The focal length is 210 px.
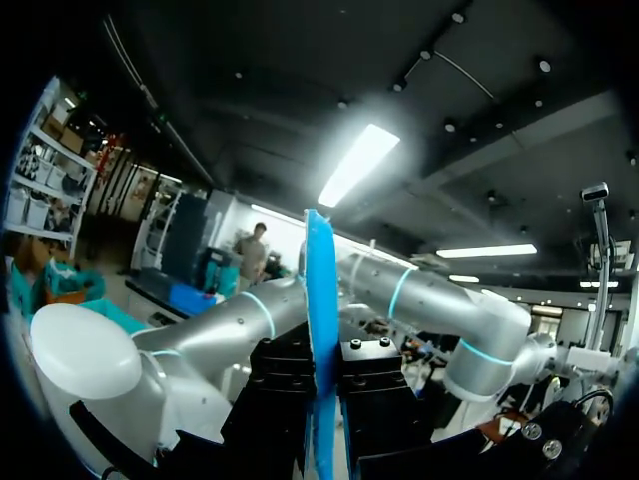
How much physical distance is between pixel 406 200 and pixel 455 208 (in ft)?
2.941

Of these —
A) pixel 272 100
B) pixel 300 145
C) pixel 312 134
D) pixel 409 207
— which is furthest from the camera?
pixel 409 207

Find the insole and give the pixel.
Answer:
[319, 290]

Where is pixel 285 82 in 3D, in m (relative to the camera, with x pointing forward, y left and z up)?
(1.964, 0.492, 1.983)

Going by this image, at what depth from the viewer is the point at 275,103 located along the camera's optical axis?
2339 millimetres

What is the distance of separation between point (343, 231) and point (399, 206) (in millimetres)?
1654

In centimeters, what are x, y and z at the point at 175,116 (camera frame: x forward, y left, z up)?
(249.0, 266.6, 229.7)

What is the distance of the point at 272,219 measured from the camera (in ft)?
16.817

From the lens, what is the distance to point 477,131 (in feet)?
4.808

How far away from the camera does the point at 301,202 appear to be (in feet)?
16.564

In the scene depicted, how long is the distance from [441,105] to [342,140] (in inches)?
58.59

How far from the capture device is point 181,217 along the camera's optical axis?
1461 mm

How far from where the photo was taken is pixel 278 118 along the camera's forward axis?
261.3 centimetres

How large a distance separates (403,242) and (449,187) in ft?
8.460

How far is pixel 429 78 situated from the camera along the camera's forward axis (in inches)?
51.16

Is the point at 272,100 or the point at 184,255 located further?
the point at 272,100

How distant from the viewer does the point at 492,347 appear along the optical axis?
0.228 meters

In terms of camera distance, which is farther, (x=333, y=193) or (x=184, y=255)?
(x=333, y=193)
